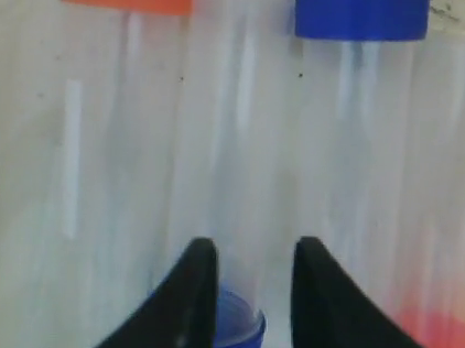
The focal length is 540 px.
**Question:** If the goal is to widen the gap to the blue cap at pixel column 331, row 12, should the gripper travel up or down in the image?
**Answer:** down

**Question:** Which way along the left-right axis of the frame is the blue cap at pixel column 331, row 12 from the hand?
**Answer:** right

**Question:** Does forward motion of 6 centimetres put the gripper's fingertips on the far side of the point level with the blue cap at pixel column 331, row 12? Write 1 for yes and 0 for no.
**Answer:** 1

